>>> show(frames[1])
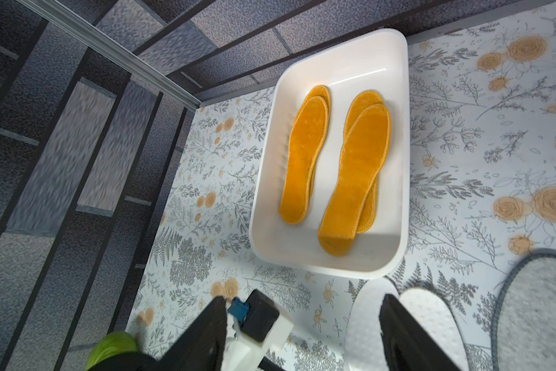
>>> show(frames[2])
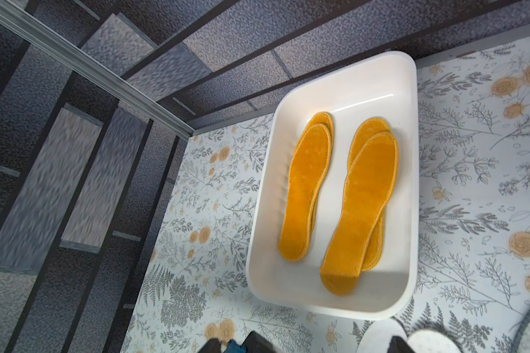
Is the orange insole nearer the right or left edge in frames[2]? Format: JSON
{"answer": "right"}
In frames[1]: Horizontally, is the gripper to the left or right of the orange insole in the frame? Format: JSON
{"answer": "left"}
